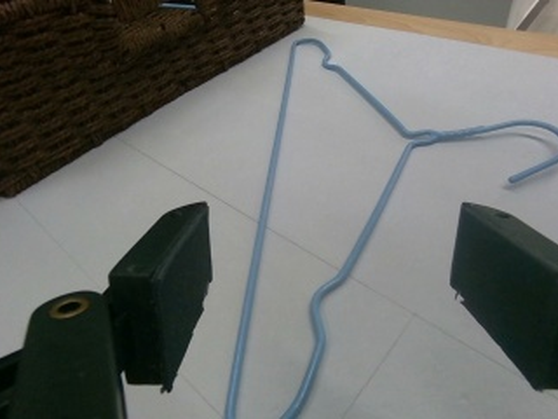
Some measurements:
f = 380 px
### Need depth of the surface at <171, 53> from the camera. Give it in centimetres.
35.4 centimetres.

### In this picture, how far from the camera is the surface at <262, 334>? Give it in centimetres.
19.0 centimetres.

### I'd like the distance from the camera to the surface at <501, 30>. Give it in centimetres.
42.0 centimetres.

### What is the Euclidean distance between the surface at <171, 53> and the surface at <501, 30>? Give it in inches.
14.4 inches.

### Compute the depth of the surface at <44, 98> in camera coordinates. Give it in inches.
11.5 inches.

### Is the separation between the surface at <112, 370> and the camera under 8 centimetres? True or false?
True.

